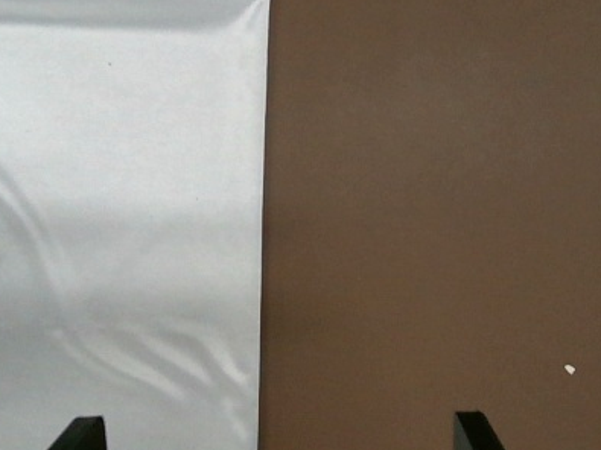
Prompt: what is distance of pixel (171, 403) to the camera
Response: Approx. 57.9 centimeters.

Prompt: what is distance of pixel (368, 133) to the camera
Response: Approx. 54.4 centimeters.

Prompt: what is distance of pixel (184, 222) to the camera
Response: Approx. 56.0 centimeters.

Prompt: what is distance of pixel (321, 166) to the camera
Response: Approx. 55.0 centimeters.

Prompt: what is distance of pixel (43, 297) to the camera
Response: Approx. 57.3 centimeters.

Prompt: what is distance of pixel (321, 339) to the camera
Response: Approx. 56.8 centimeters.

